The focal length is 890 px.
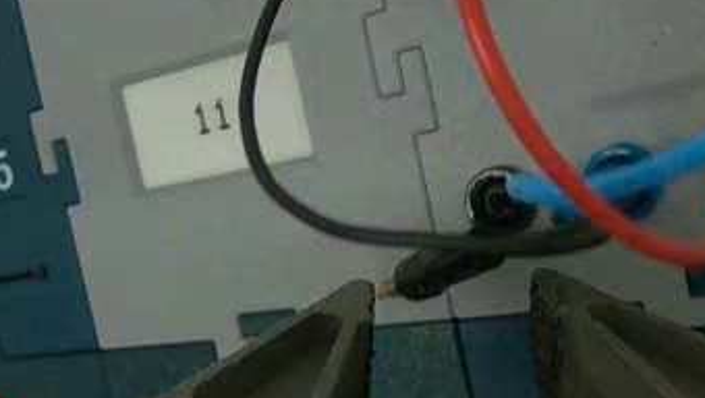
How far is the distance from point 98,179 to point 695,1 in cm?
14.6

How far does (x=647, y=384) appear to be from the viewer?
0.307ft

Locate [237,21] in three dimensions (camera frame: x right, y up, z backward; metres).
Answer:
(-0.025, 0.039, -0.193)

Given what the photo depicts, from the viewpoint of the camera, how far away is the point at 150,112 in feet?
0.69

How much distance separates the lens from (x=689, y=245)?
0.15 meters

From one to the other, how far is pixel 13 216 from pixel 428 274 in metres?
0.13

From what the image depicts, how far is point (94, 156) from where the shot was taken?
221 millimetres

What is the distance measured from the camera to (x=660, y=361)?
0.10 meters

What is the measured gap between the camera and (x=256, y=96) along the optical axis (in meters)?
0.19

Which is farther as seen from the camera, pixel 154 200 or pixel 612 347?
pixel 154 200

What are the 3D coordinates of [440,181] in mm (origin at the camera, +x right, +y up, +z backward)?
(18, 4, -174)

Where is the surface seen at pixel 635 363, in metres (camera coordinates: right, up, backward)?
(0.032, -0.018, -0.098)

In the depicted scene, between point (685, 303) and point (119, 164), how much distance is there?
134 millimetres

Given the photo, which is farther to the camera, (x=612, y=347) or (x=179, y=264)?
(x=179, y=264)

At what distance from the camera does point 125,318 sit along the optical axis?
22.5 centimetres

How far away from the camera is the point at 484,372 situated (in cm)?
17.7

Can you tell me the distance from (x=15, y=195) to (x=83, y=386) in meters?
0.05

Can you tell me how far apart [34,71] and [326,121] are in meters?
0.09

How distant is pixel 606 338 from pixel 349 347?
31 millimetres

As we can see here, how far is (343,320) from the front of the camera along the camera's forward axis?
0.381ft
